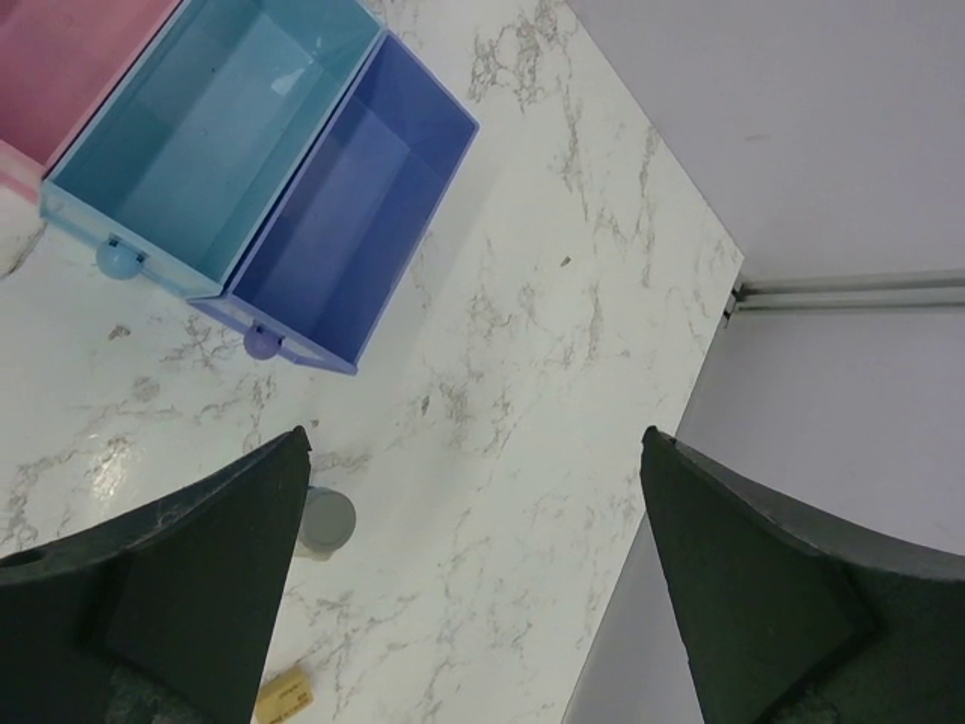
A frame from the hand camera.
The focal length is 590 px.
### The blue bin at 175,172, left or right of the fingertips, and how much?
15.9 cm left to line up with the blue bin at 175,172.

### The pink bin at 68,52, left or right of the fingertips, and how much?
19.5 cm left to line up with the pink bin at 68,52.

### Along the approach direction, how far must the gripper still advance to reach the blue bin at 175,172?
About 19.9 cm, forward only.

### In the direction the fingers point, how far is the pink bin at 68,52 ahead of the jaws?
About 21.7 cm along the axis.

